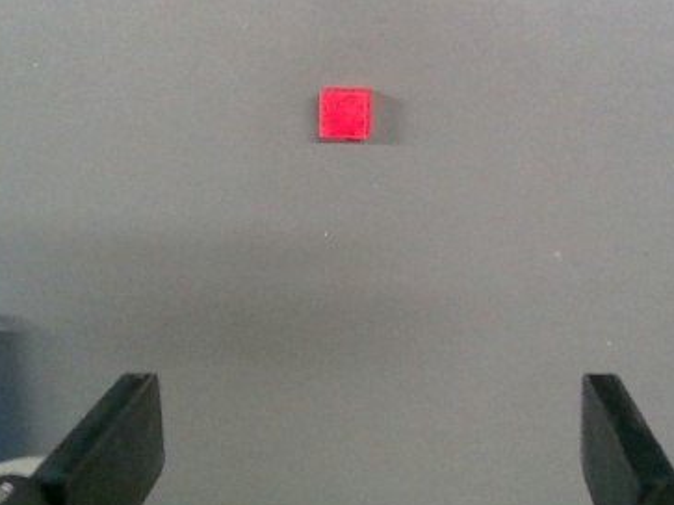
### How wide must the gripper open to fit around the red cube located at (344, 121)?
approx. 4.0cm

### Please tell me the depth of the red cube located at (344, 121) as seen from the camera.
approx. 57.7cm

